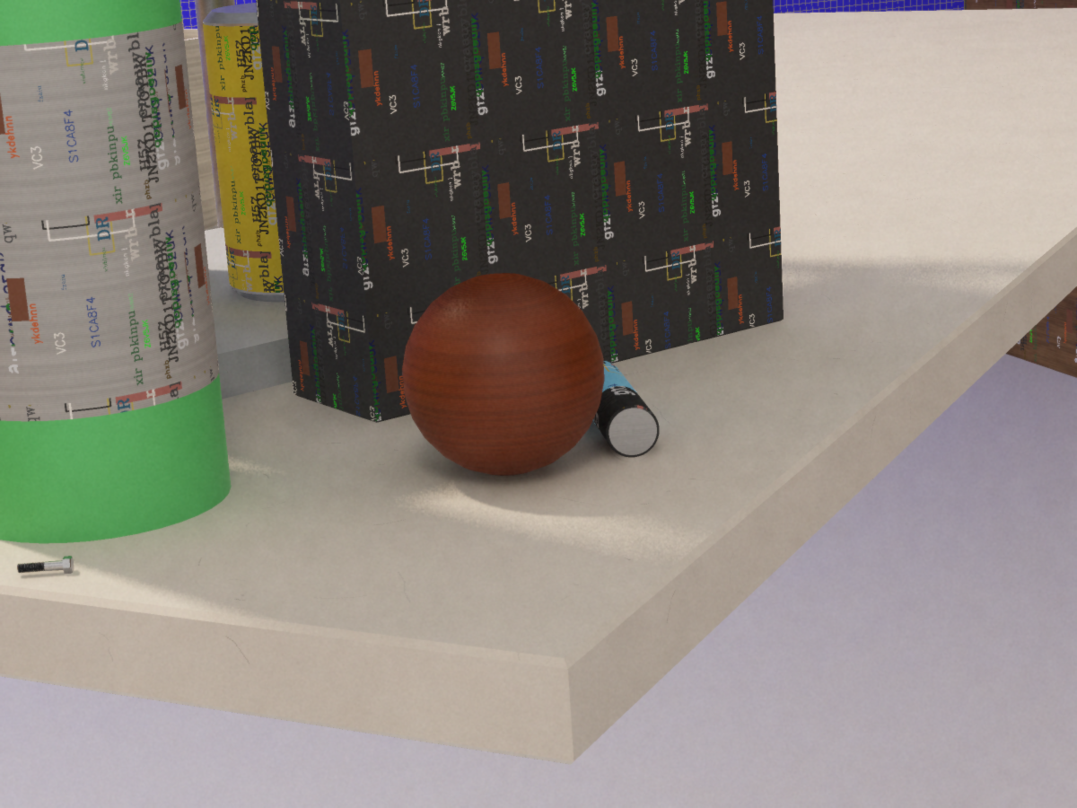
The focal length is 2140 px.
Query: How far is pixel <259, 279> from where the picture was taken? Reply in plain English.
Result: I'd estimate 908 mm.
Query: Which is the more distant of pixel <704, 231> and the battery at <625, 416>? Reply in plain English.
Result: I'd go with pixel <704, 231>.
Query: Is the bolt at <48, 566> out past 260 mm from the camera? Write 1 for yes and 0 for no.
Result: 1
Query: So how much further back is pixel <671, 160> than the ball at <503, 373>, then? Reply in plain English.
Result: Roughly 172 mm farther from the camera.
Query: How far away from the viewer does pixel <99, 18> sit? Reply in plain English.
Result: Looks like 638 mm.
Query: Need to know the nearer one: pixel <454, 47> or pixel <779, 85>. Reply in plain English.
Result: pixel <454, 47>
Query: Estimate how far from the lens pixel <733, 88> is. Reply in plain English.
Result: Its depth is about 860 mm.
